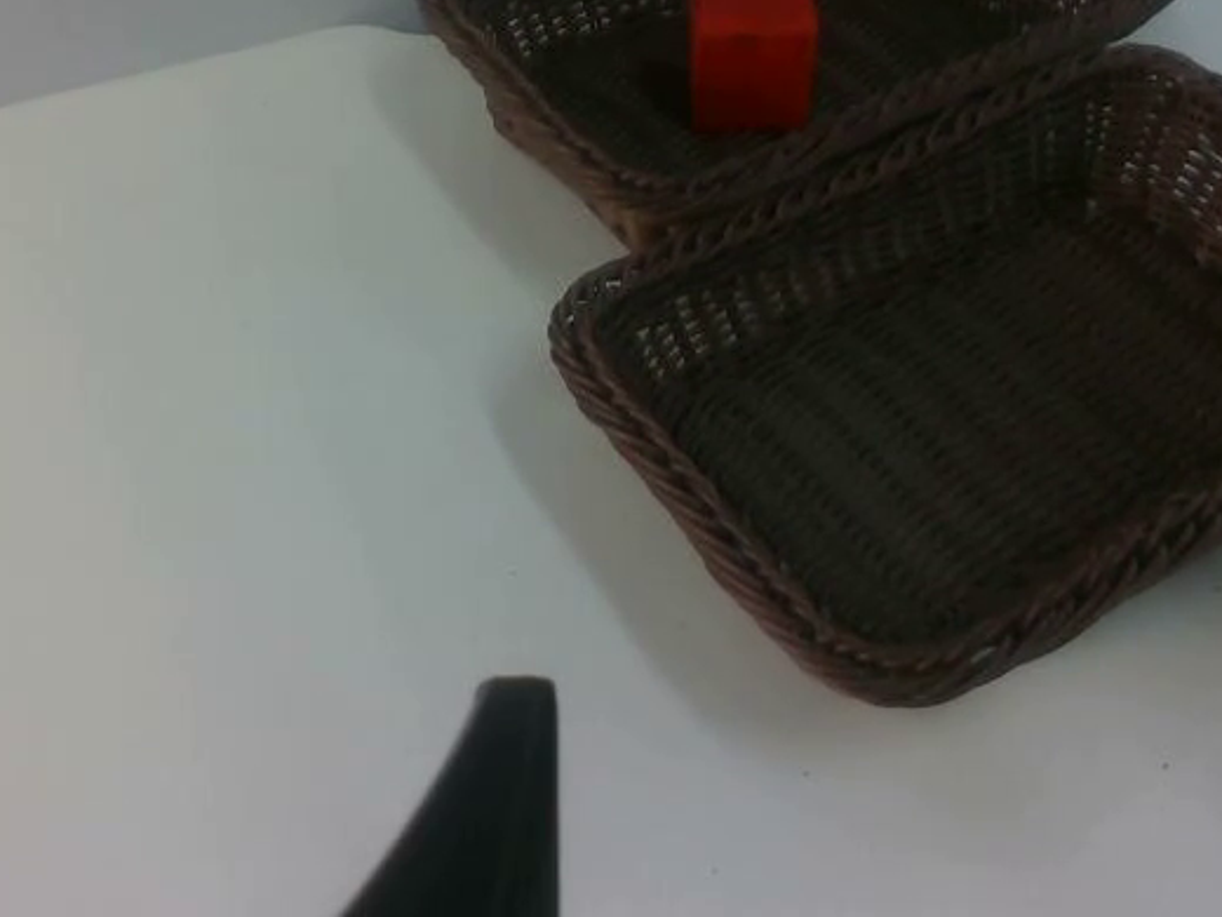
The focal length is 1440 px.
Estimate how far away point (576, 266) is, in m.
0.60
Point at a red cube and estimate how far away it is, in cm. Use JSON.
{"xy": [753, 10], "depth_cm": 59.1}
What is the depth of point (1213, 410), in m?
0.53
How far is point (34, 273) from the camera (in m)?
0.61
